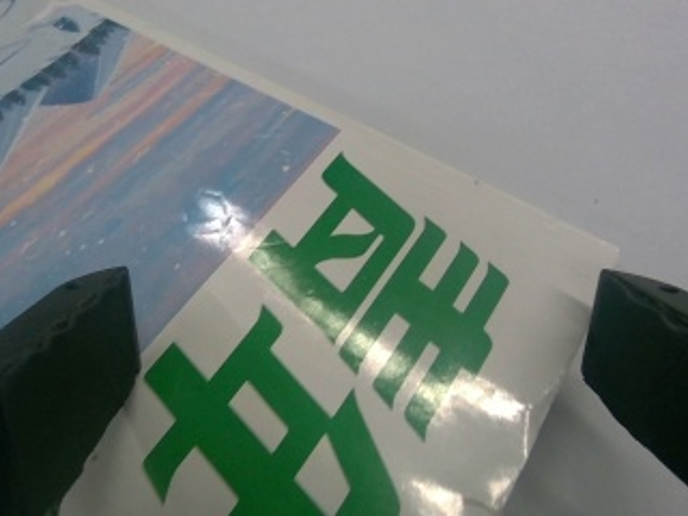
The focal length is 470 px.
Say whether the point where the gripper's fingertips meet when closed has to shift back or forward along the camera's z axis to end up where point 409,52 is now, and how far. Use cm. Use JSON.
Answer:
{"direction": "forward", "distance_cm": 5.4}

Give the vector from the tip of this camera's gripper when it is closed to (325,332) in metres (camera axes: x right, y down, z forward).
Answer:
(-0.006, 0.007, -0.026)

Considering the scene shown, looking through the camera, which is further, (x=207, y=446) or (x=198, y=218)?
(x=198, y=218)

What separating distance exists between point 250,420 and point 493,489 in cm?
4.1

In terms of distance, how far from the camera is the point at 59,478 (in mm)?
62

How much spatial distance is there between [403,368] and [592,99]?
0.399ft

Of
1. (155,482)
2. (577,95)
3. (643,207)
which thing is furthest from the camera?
(577,95)

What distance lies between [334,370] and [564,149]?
105 millimetres

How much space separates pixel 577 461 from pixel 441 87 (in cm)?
11.6

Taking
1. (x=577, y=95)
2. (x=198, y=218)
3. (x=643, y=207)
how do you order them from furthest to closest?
(x=577, y=95) > (x=643, y=207) > (x=198, y=218)

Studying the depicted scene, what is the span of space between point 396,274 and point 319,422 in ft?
0.104

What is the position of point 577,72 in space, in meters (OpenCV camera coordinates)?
(0.079, -0.063, 0.162)

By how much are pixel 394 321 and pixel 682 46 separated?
0.159 m

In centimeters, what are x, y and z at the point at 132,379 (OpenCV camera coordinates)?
(-3.7, 2.1, 7.8)

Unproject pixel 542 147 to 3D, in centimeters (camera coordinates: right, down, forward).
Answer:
(6.0, -3.4, 14.5)

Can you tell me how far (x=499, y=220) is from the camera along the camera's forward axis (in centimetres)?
10.0

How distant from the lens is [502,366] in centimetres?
8.6

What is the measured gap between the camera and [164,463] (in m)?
0.076

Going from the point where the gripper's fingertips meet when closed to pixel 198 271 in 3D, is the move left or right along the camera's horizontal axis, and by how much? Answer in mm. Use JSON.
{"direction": "left", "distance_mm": 31}

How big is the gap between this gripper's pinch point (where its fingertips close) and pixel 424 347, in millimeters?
31

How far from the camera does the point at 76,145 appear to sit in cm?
10.7

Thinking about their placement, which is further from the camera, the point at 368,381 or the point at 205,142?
the point at 205,142

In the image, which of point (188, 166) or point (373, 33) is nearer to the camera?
point (188, 166)

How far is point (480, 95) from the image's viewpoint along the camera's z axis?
15.6 cm

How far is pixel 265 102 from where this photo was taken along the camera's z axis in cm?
11.8

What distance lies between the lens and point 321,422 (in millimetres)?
80

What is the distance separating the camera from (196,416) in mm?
79
